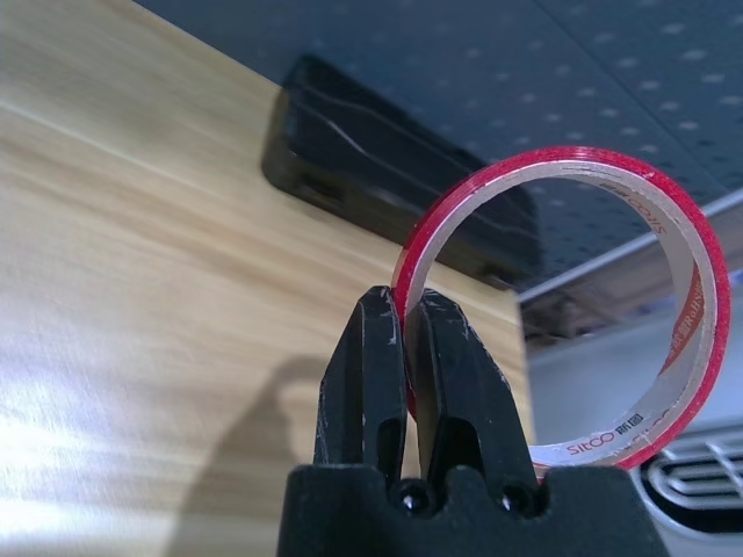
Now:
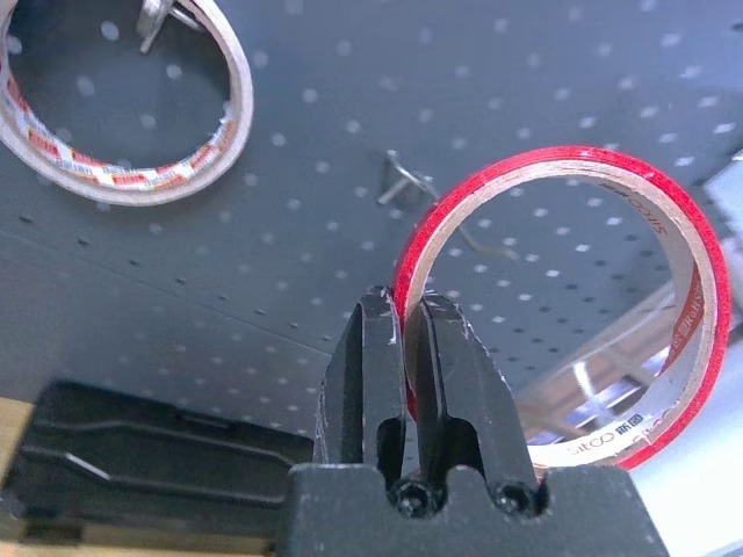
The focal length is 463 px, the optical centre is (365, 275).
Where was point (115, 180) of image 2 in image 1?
out of view
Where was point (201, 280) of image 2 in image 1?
out of view
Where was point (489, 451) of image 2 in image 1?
on the gripper
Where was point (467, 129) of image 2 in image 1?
out of view
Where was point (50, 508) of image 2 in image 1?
[321, 160]
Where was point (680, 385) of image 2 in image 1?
moved
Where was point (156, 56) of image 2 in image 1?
out of view
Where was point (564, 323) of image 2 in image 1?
out of view
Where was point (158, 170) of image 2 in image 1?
out of view
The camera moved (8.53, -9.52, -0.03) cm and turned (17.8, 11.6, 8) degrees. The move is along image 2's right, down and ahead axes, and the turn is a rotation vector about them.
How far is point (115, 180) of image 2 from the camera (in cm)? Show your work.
Match in image 1: out of view, so can't triangulate
Depth ≈ 19.0 cm
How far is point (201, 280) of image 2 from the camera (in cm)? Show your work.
Match in image 1: out of view, so can't triangulate
Depth ≈ 25.1 cm
